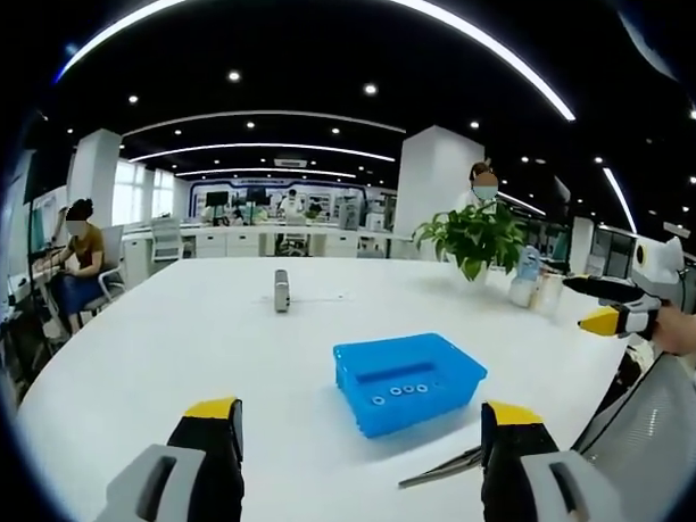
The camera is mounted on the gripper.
- How far away from the viewer does the point at (x=389, y=292) sit in m?
= 0.697
- At what distance from the camera does the point at (x=206, y=185) appear in m?
= 4.824
- How far is it from the point at (x=479, y=475) over to the point at (x=491, y=298) in m?
= 0.687
- Between the point at (x=479, y=475) and the point at (x=527, y=279), which is nearer the lens?
= point at (x=479, y=475)
- Depth of the point at (x=240, y=210) from the viewer in m?
= 4.834
- Given 6 meters, is the point at (x=433, y=185) nearer the camera than that? (yes/no)
= yes
- How far apart are the point at (x=389, y=292) and the point at (x=433, y=185) in real space, point to point in m?
= 2.508
- For this image, determine the depth of the point at (x=491, y=298). Answer in m.
= 0.706
